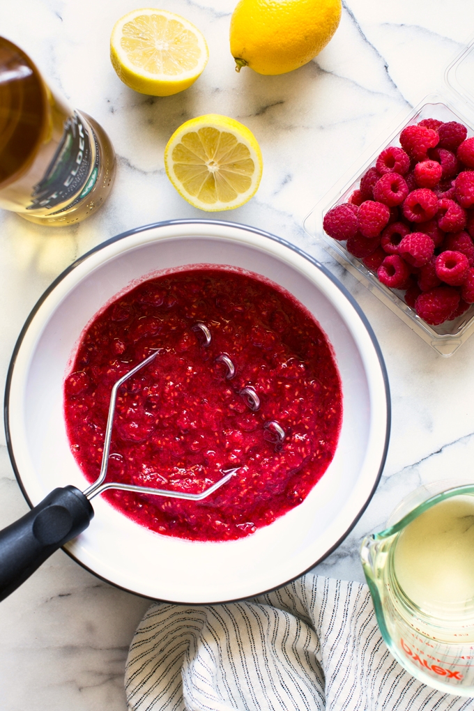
Tell me if the point at (x=206, y=571) is beyond 0.6 meters from the camera. Write 1 for yes and 0 for no.
0
Quick one: depth of the halved lemon at (x=214, y=162)?
Around 0.452 meters
Give me the depth of the metal masher head.
Around 0.440 meters
Need depth of the mashed raspberry puree from the camera.
Around 0.467 meters
Let me know the depth of the fresh raspberry at (x=437, y=304).
Around 0.449 meters
I'd like to know the distance between the mashed raspberry puree at (x=205, y=401) and the bottle label at (x=67, y=169).
Around 0.159 meters
Guess how far the bottle label is from the lens.
Around 0.420 meters
